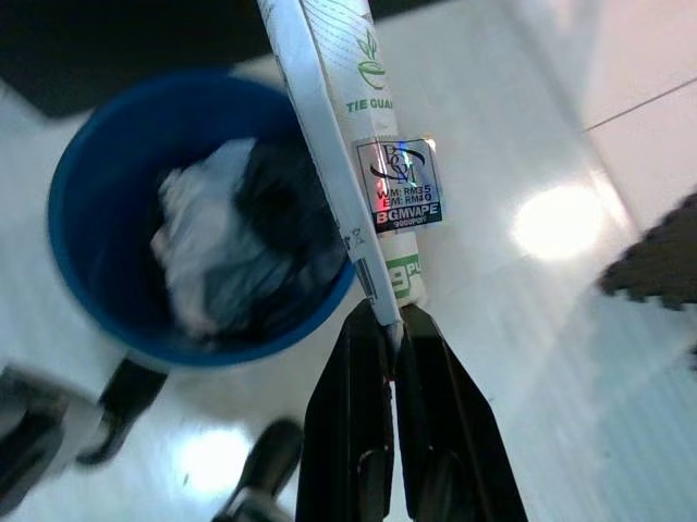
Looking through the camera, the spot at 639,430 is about 74 cm away.
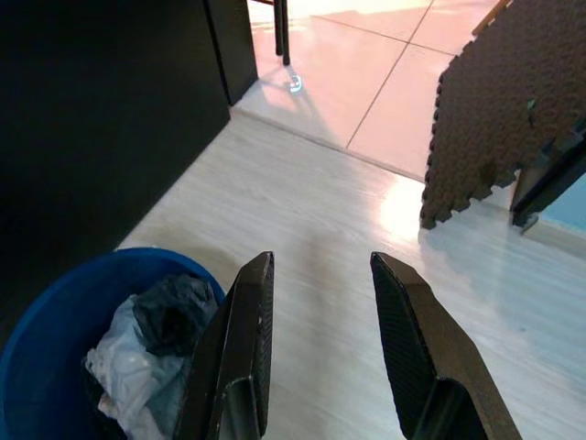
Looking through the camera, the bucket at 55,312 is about 52 cm away.
